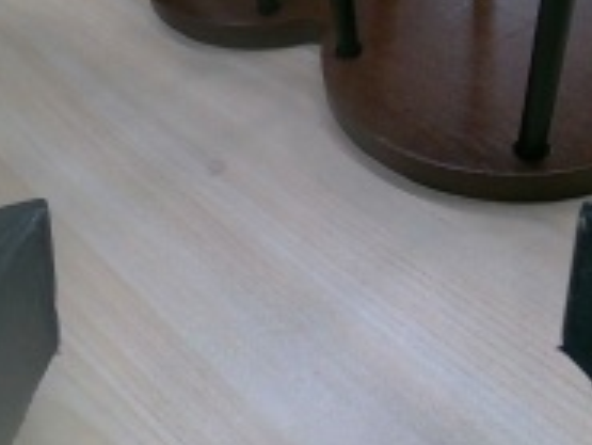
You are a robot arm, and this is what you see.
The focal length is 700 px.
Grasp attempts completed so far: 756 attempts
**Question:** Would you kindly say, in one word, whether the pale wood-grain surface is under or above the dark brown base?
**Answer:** Under

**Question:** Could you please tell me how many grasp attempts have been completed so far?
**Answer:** So far, 756 attempts have been completed.

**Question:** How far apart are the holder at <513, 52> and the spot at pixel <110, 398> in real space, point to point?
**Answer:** 5.6 inches

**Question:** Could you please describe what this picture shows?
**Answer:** The picture shows a pale wood-grain surface with a dark brown, rounded base fitted with black rods at the top, and parts of a gripper at the left and right edges.

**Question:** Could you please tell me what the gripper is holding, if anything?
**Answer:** Nothing at all.

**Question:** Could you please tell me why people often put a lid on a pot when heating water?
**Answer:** A lid keeps the heat in, so the water boils sooner.

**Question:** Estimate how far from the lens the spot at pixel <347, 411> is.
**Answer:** 6.0 inches

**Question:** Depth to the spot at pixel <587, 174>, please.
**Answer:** 6.7 inches

